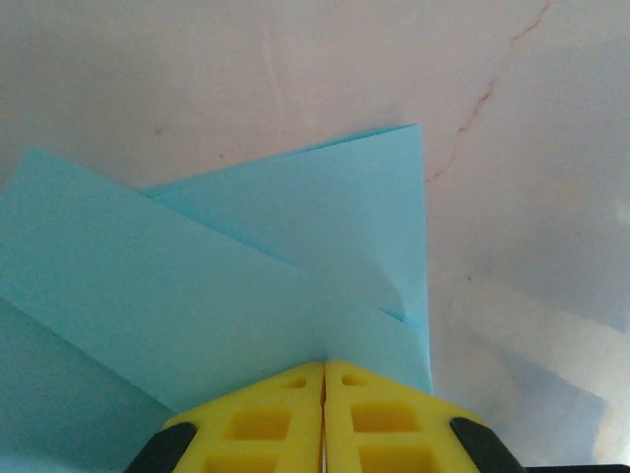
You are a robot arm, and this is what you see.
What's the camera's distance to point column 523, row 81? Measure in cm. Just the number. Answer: 10.6
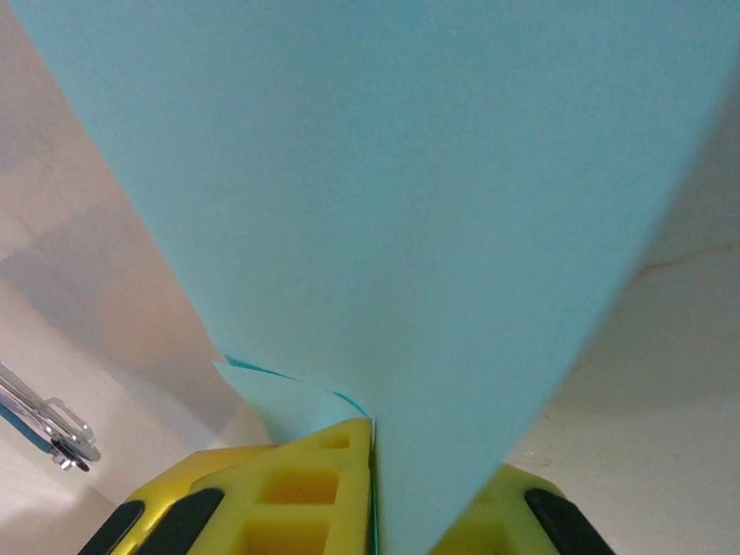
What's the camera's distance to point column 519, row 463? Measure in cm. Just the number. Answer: 9.7
